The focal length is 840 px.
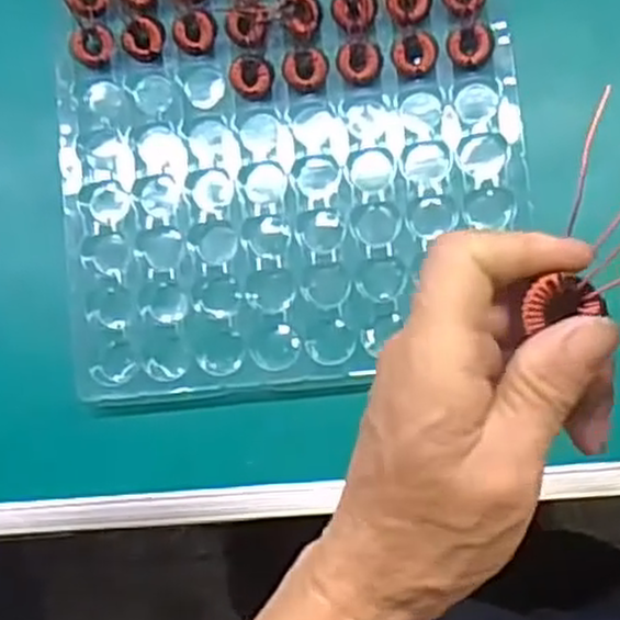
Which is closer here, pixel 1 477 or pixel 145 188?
pixel 145 188

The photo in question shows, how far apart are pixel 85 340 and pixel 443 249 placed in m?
0.337

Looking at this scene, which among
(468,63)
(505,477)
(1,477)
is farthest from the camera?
(1,477)

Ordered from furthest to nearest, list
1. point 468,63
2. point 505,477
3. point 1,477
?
1. point 1,477
2. point 468,63
3. point 505,477

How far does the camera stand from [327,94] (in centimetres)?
52.1

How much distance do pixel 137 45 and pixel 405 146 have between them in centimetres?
18.6

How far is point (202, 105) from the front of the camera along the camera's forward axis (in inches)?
21.53

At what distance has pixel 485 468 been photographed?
23.6 centimetres

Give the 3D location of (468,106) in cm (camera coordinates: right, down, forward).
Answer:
(9.7, -12.5, 51.3)

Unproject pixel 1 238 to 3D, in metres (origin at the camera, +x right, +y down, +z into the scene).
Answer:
(-0.212, -0.049, 0.585)

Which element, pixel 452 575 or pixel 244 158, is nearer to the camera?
pixel 452 575

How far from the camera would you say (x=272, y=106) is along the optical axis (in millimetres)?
528

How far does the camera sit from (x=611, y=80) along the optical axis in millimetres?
509

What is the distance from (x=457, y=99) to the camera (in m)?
0.513

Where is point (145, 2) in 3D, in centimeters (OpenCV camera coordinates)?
(-10.6, -19.7, 54.2)

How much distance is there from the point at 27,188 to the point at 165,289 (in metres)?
0.137

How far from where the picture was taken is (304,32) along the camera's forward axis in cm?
51.9

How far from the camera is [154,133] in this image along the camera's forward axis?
1.794 ft

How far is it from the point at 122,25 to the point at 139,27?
0.038 feet

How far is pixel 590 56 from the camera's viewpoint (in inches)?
20.12

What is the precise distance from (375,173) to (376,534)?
0.308 meters

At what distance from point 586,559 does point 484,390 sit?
67.5 cm

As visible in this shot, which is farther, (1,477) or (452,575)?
(1,477)
